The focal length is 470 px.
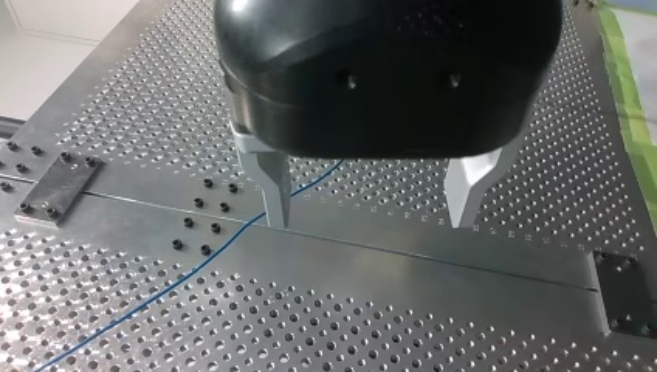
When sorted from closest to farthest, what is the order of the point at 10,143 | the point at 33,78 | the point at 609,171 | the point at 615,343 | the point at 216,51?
the point at 615,343
the point at 10,143
the point at 609,171
the point at 216,51
the point at 33,78

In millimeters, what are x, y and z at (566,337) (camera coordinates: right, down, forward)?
(227, 133, 463)

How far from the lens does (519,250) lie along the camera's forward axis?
528mm

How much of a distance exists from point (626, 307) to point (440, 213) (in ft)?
0.693

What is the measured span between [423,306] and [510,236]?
0.146 m

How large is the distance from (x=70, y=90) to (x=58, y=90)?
0.016 metres

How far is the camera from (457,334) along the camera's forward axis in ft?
1.511

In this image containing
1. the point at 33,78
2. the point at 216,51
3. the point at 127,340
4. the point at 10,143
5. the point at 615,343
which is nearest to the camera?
the point at 127,340

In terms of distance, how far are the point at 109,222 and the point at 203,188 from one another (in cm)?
10.6

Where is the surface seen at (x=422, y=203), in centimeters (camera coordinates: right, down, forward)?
(10.6, 0.4, 56.2)

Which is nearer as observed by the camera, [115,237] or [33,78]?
[115,237]

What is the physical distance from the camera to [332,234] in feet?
1.711

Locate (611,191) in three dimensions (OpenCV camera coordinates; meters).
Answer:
(0.352, -0.012, 0.600)

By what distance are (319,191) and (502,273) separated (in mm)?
224

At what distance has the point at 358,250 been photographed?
0.511 metres

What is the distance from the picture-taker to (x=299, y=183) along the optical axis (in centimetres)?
56.6

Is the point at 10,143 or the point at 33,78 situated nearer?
the point at 10,143

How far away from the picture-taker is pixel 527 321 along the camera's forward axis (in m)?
0.471

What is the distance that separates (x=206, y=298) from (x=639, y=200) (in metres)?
0.534

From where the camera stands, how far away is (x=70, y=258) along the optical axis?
0.476 m

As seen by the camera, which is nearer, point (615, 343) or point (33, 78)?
point (615, 343)

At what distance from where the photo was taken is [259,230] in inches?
20.38

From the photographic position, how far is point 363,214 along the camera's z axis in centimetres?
54.4
